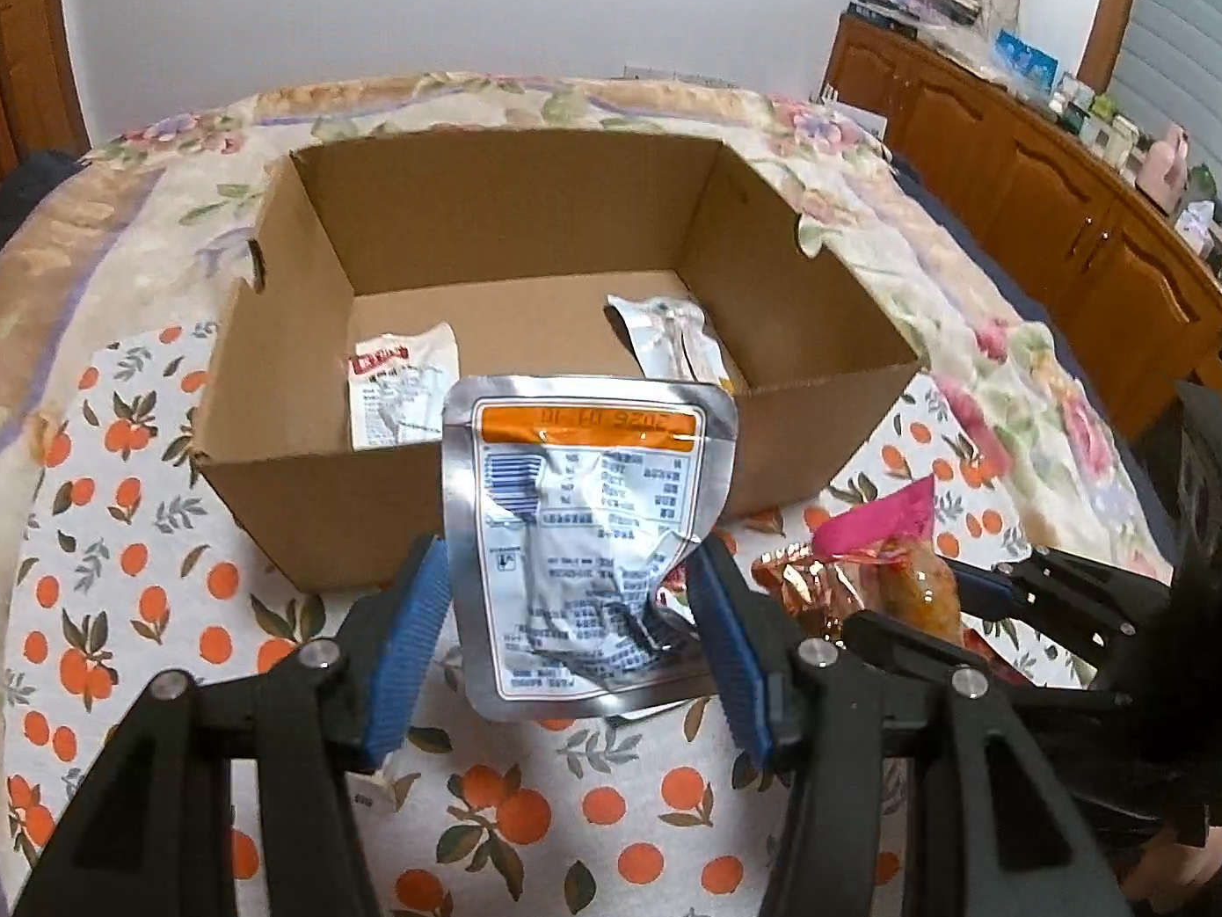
Question: How broad is the silver pouch (millimeters)?
Answer: About 55 mm

Question: How far away from the viewer does the silver pouch sit (millimeters)?
Answer: About 112 mm

Question: From where this photo was taken, how far away is the orange-print cloth (millimeters)?
Answer: About 218 mm

